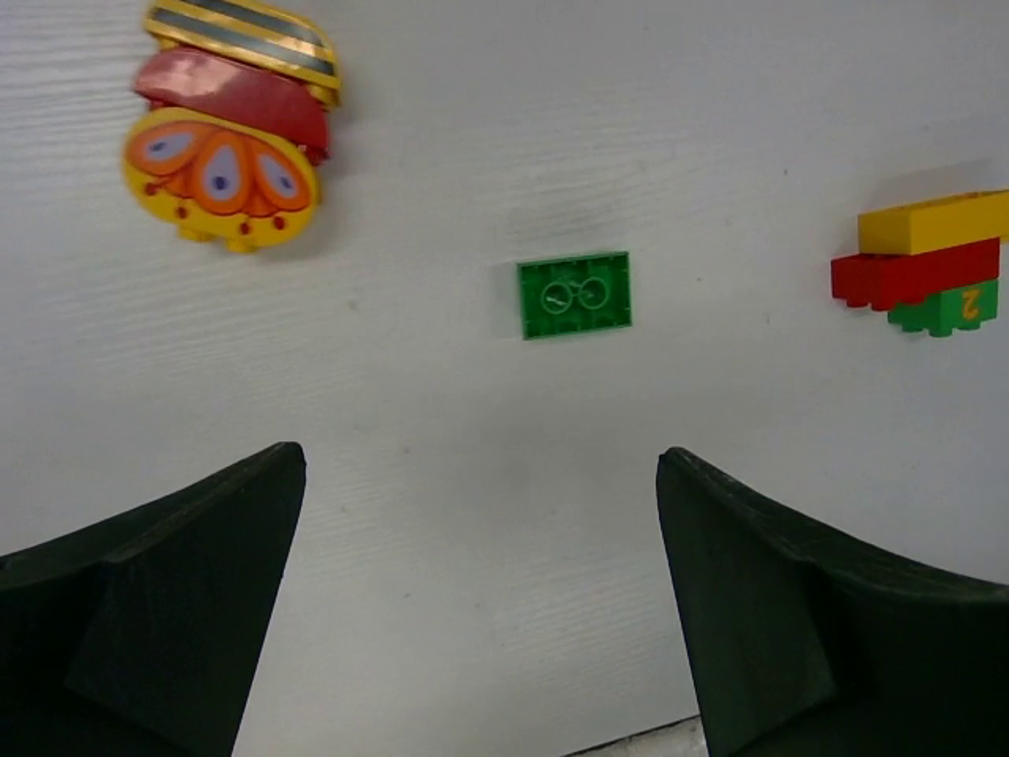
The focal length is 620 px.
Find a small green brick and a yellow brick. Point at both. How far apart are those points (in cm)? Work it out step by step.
Small green brick: pixel (573, 295), depth ≈ 25.7 cm
Yellow brick: pixel (962, 220), depth ≈ 26.9 cm
Gap across the image ≈ 17.8 cm
Depth gap = 26.9 − 25.7 = 1.2 cm
Total distance = √(gap across the image² + depth gap²) = √(17.8² + 1.2²) = 17.8 cm
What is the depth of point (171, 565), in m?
0.09
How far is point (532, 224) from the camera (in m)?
0.26
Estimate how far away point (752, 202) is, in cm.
28.1
